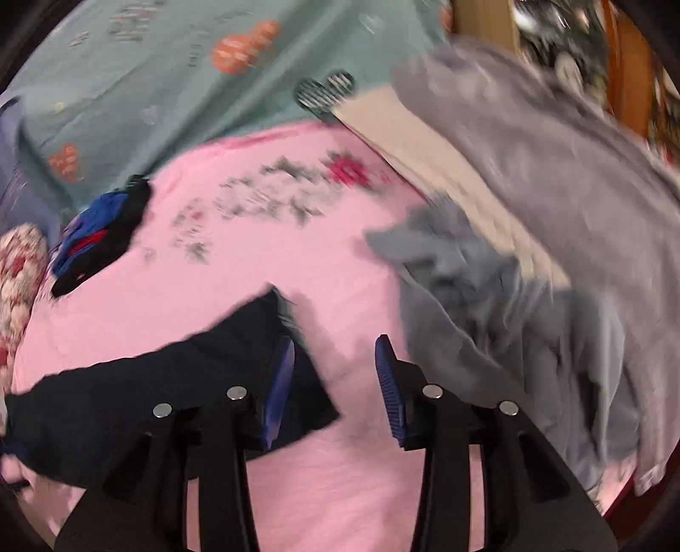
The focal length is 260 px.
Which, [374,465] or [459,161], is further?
[459,161]

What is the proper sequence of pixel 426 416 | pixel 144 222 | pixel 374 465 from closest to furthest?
pixel 426 416, pixel 374 465, pixel 144 222

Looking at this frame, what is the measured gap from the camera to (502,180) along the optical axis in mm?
223

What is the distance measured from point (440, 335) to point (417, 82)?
1.245ft

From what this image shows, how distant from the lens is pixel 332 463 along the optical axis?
5.62 inches

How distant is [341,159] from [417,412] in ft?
1.425

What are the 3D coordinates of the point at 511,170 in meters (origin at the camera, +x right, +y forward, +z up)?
(0.189, 0.218, 0.115)

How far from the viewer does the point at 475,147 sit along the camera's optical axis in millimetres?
249

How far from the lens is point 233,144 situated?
505 millimetres

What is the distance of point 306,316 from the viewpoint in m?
0.236

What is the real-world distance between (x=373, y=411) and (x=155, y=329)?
0.849ft

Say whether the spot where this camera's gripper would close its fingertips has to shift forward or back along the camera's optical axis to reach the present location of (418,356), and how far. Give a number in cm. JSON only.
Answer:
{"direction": "forward", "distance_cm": 5.0}

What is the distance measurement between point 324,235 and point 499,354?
23.1cm

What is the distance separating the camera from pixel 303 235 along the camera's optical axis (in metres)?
0.315

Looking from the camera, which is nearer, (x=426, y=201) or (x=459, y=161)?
(x=459, y=161)

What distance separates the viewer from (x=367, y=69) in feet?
1.647

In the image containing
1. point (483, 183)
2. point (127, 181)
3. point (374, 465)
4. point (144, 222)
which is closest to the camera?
point (374, 465)

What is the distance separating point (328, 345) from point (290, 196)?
248 mm

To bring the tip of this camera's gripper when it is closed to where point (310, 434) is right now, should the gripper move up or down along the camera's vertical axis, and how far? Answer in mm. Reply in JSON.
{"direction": "down", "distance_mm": 75}

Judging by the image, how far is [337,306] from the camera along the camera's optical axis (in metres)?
0.240

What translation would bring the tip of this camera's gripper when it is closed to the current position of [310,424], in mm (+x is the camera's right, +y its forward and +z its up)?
(-20, 31, -66)

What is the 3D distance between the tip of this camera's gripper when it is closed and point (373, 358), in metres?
0.079

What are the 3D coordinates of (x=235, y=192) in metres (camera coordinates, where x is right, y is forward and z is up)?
(-0.173, 0.406, 0.144)

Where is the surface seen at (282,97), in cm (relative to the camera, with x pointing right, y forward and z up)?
(-13.2, 52.2, 44.2)

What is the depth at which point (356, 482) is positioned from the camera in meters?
0.130

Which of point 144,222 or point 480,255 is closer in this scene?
point 480,255

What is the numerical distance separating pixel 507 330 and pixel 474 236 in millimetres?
100
